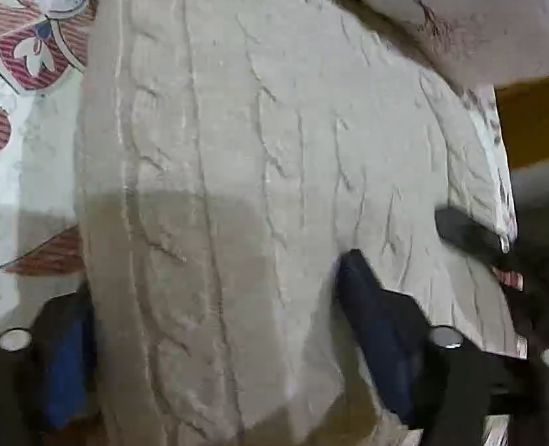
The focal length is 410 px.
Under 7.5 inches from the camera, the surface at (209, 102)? yes
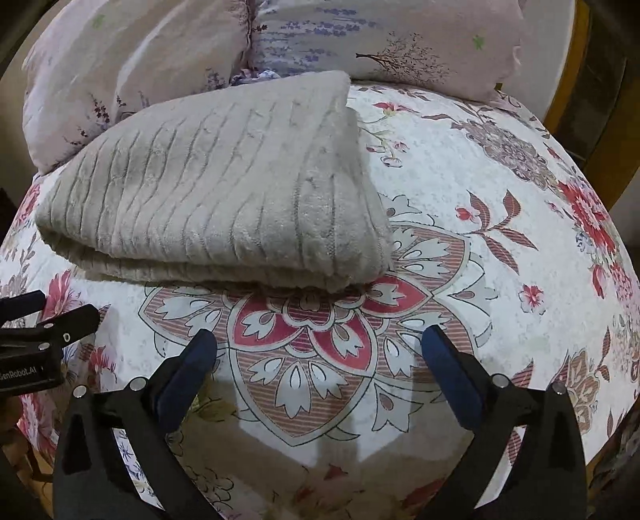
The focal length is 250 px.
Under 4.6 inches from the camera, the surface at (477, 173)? no
